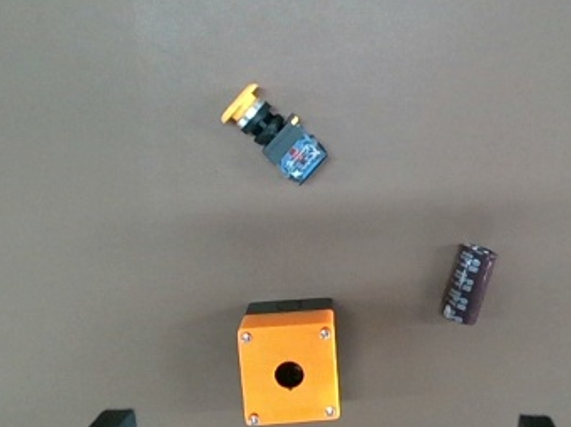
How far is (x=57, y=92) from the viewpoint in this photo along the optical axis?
525 mm

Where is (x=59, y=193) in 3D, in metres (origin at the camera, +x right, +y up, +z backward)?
(-0.176, 0.016, -0.541)

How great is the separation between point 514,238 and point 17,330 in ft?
1.368

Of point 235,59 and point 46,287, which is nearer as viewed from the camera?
point 235,59

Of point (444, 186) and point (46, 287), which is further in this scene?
point (46, 287)

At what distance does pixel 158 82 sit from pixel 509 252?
0.315 m

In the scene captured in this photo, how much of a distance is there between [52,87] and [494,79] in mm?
345

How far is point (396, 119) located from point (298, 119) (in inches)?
3.04

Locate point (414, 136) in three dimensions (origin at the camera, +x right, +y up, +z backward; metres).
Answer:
(0.104, 0.062, -0.511)

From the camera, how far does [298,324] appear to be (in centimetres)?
48.8

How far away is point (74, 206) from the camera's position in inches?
21.34

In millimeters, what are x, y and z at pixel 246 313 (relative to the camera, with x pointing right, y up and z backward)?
(-29, -79, -525)

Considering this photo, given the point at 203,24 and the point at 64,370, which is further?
the point at 64,370

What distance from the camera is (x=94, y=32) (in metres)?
0.513

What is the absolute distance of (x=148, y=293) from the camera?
0.552 metres

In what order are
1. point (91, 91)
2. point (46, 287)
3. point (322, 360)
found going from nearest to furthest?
1. point (322, 360)
2. point (91, 91)
3. point (46, 287)

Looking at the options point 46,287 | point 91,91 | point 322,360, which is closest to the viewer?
point 322,360

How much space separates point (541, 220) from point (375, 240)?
14.0 cm

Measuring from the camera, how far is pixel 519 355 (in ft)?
1.779

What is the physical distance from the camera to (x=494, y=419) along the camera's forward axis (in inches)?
21.87

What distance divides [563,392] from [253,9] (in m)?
0.416

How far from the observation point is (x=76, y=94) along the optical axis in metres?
0.524

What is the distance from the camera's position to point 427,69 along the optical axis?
50.0 centimetres
